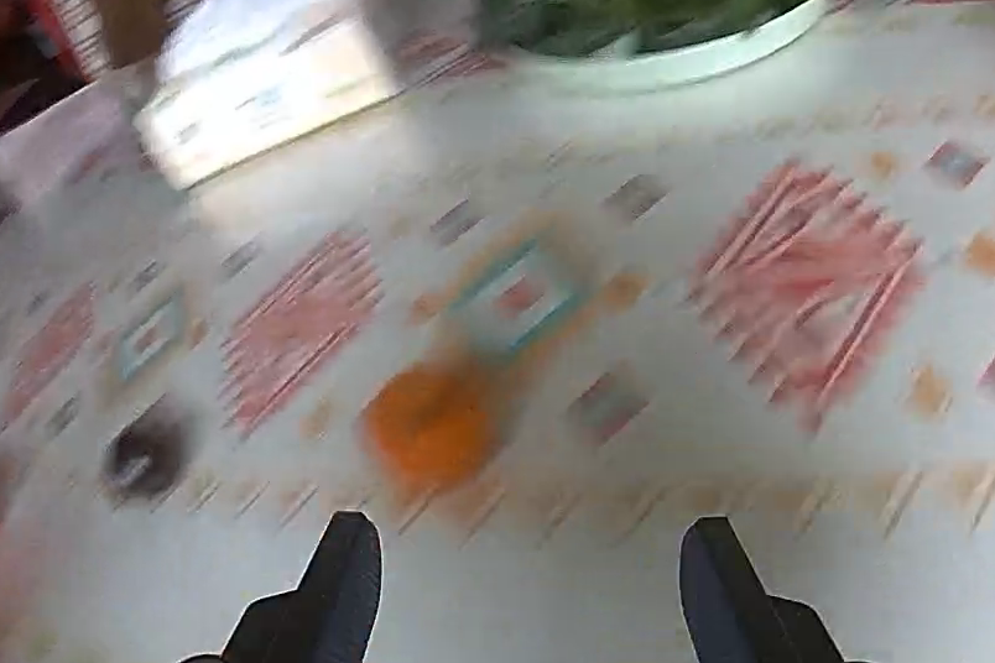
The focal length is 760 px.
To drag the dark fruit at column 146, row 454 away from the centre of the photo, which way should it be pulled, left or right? left
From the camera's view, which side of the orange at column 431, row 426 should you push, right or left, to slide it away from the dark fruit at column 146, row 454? left
